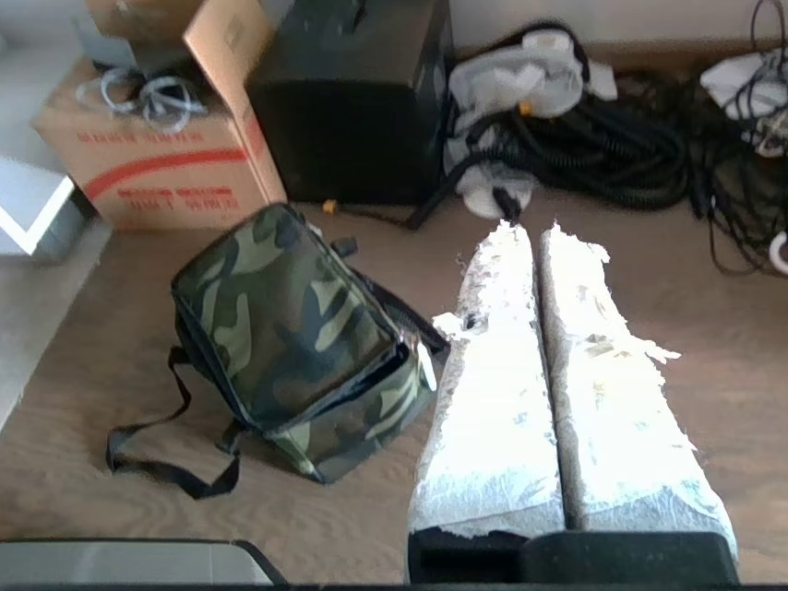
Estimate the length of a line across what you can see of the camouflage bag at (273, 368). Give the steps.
Actual span ≈ 31.1 cm
Endpoints: (176, 329), (408, 424)
Span in the image = √((408 − 176)² + (424 − 329)²) = 251 px
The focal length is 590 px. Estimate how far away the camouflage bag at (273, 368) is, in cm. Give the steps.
Distance from the camera = focal length × actual span ÷ span in the image = 590 × 31.1 ÷ 251 = 73.1 cm
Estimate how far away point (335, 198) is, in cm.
103.8
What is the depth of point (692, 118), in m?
1.104
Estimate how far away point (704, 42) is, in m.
1.219
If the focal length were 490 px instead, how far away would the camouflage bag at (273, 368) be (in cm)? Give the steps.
Distance from the camera = focal length × actual span ÷ span in the image = 490 × 31.1 ÷ 251 = 60.7 cm
